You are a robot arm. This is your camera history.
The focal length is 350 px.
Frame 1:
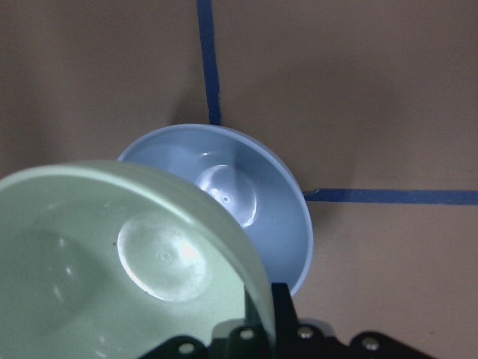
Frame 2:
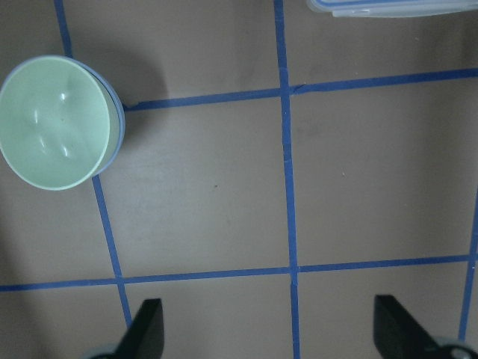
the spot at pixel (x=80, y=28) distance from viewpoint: 39 cm
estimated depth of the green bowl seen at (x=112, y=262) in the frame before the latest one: 18 cm
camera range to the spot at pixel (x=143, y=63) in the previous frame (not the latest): 24 cm
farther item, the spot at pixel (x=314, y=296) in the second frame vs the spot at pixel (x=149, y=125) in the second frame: The spot at pixel (x=314, y=296) in the second frame
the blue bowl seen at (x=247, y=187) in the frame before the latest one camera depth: 25 cm
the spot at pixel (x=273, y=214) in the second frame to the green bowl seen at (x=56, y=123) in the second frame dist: 29 cm
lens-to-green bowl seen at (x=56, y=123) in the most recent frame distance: 41 cm
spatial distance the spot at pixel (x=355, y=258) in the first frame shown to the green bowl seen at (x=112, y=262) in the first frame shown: 17 cm
